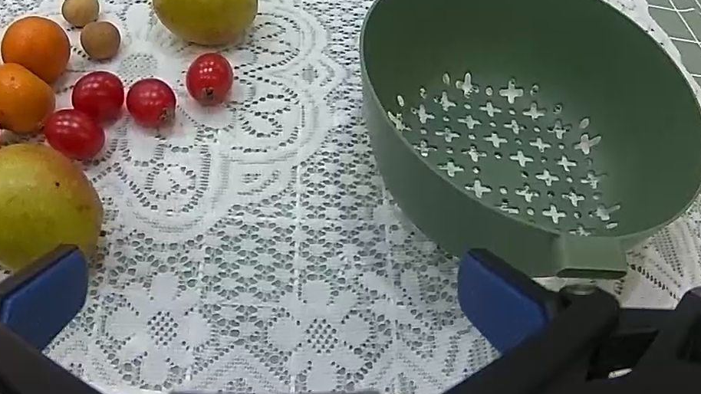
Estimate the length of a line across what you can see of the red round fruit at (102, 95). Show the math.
Real size ≈ 3.1 cm
Edge pixels: (77, 81), (121, 106)
Size in pixels = √((121 - 77)² + (106 - 81)²) = 51 px
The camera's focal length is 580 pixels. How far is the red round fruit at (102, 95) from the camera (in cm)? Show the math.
Depth = focal length · real size / size in pixels = 580 · 3.1 / 51 = 35.3 cm
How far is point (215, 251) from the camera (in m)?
0.284
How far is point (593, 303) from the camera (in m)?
0.079
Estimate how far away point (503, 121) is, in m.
0.350
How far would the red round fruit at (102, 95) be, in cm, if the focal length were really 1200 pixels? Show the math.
Depth = focal length · real size / size in pixels = 1200 · 3.1 / 51 = 72.9 cm
